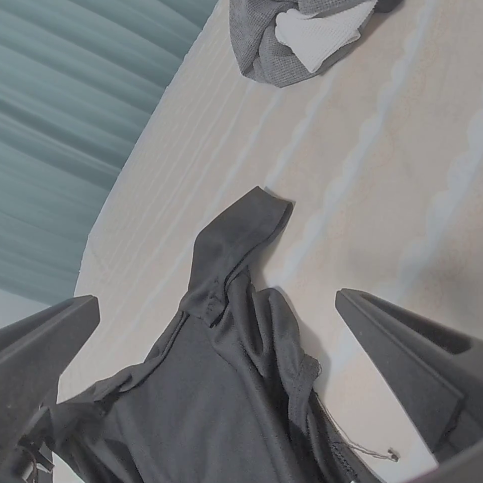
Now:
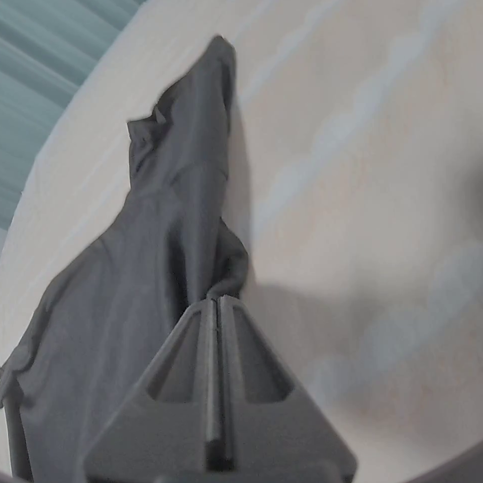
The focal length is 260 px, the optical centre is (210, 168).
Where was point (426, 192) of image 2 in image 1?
[388, 218]
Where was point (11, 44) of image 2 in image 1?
[50, 136]
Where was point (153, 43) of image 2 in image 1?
[188, 129]
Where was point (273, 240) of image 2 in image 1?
[310, 264]
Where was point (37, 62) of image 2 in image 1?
[76, 150]
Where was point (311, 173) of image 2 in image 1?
[325, 220]
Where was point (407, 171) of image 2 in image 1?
[376, 208]
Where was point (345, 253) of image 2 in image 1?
[350, 261]
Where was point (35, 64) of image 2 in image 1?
[74, 152]
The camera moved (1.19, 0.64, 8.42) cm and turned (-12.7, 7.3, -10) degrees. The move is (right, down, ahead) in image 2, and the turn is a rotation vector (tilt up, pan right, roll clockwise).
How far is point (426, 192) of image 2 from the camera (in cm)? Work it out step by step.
In image 1: (388, 218)
Lens distortion: too large to triangulate
Depth by eye ≈ 7.4 cm
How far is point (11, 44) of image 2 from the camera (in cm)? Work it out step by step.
In image 1: (50, 136)
Lens distortion: too large to triangulate
Depth by eye ≈ 110.6 cm
